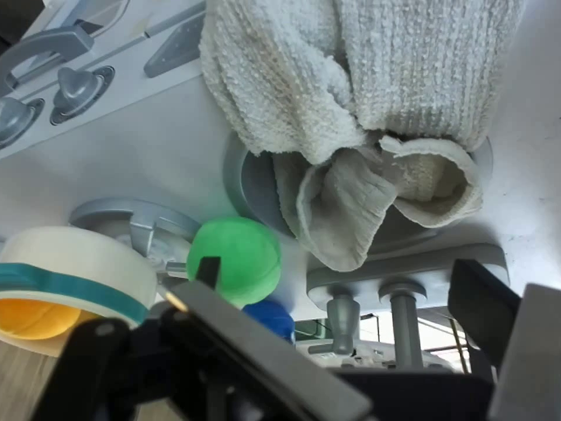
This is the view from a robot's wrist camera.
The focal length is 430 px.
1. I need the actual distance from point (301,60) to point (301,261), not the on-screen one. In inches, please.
about 8.7in
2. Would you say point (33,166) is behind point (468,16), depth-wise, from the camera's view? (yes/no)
yes
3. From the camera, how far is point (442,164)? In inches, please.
about 9.2in
